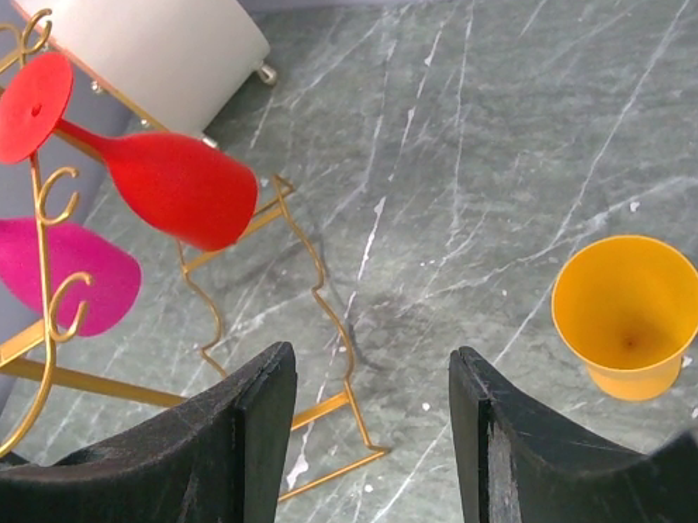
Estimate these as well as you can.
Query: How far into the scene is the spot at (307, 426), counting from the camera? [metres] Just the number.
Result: 0.567
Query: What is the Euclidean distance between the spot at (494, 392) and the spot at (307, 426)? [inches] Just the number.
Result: 19.4
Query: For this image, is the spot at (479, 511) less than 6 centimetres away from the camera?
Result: No.
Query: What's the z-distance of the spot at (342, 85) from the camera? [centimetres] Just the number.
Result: 71.7
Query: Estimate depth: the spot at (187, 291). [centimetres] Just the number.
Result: 71.9
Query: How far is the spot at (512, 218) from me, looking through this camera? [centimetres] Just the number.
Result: 54.0
